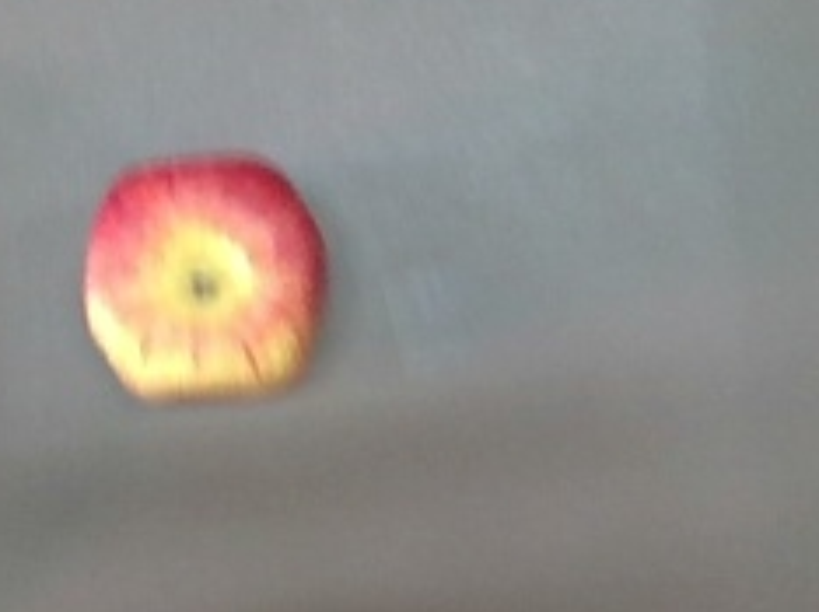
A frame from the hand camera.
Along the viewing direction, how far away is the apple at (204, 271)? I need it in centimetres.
I'd say 36.2 cm.

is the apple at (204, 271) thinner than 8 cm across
yes

